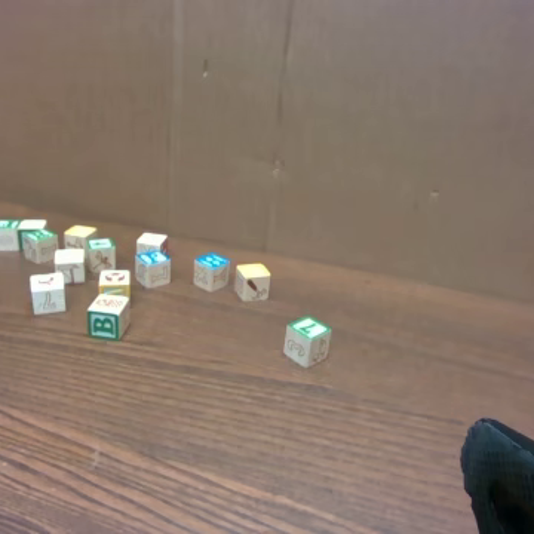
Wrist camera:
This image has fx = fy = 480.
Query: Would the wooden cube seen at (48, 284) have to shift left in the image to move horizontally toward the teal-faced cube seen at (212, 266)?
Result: No.
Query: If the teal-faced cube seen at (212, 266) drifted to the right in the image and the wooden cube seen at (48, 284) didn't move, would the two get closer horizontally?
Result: No.
